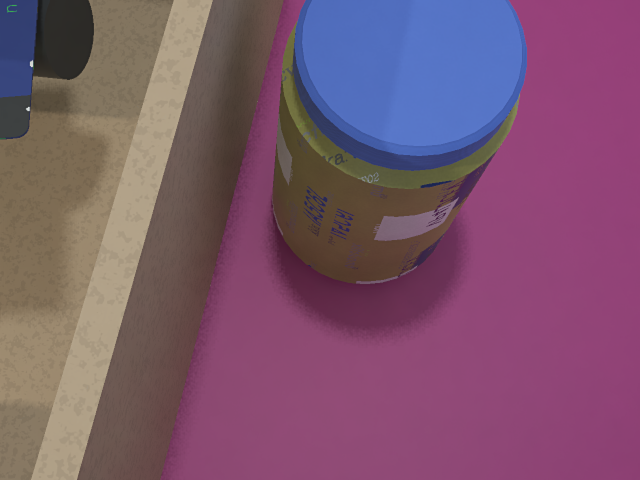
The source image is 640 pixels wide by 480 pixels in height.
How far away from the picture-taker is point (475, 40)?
0.28 metres

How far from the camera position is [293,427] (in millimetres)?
372

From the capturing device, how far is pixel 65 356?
1.215 ft

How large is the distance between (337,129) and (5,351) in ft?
0.57

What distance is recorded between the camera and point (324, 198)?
0.31 metres

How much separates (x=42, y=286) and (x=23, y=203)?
35mm

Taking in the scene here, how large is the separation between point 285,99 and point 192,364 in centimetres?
13.0

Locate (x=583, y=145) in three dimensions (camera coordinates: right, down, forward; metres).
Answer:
(0.111, -0.040, 0.416)

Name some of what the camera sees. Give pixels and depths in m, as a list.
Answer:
- jar [389,126]: 0.267 m

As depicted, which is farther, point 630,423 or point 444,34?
point 630,423

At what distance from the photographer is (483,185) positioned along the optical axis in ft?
1.34

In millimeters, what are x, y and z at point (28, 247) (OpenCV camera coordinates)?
(-113, 3, 382)

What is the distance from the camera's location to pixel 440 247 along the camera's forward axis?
0.40m

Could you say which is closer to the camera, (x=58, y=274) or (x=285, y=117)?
(x=285, y=117)

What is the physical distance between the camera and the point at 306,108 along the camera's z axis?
27.9 centimetres

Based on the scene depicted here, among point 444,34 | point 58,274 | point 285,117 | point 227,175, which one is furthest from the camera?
point 58,274

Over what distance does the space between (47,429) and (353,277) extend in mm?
191

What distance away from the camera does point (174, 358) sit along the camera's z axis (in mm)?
320
